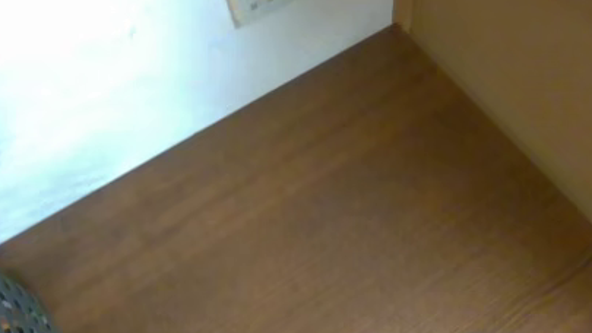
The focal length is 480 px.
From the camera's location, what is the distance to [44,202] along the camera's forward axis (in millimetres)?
590

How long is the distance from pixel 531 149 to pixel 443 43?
0.18m

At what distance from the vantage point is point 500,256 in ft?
1.70

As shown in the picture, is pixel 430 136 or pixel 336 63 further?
pixel 336 63

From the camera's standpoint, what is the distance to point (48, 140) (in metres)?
0.52

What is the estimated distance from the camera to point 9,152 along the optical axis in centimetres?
51.0

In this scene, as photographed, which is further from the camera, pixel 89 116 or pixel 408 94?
pixel 408 94

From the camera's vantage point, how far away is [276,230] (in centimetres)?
56.5

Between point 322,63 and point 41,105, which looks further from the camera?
point 322,63

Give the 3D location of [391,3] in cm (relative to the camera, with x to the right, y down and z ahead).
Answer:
(13.2, -22.3, 65.8)

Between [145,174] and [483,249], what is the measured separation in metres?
0.42

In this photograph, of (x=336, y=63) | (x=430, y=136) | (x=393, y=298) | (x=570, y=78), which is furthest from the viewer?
(x=336, y=63)

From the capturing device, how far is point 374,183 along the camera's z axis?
0.58m

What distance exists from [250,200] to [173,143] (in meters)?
0.13

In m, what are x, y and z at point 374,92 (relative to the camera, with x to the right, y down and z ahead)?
(0.108, -0.099, 0.645)

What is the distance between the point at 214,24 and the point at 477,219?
36.9 cm

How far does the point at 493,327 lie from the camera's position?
0.48 metres

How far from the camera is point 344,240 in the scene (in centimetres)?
54.9

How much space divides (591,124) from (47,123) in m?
0.55

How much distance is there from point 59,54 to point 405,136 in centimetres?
39.0

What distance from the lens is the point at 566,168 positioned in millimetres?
522

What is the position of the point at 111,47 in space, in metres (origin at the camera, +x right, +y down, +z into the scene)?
(-0.175, -0.114, 0.483)

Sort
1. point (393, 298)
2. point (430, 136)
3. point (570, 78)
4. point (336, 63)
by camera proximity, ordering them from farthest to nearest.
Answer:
point (336, 63), point (430, 136), point (393, 298), point (570, 78)
